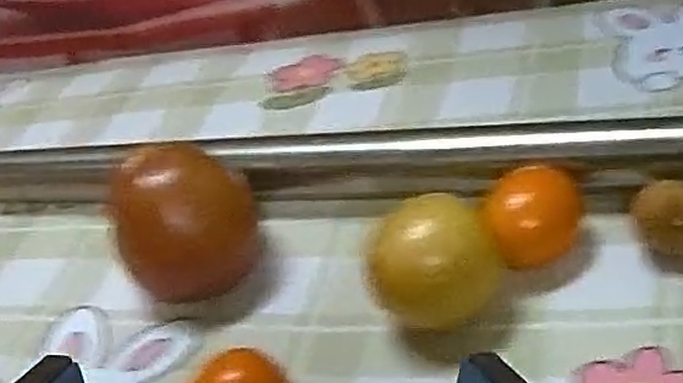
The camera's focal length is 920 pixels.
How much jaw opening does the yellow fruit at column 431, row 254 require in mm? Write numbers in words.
forty-two millimetres
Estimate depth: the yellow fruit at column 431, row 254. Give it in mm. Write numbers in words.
two hundred ninety-one millimetres
